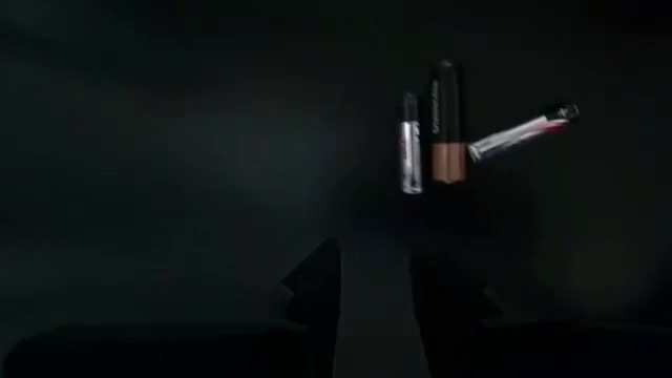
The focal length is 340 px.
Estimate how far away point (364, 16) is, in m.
0.159
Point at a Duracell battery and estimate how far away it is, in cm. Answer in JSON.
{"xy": [448, 147], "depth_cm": 14.8}
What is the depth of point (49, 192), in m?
0.218
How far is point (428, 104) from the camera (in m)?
0.154
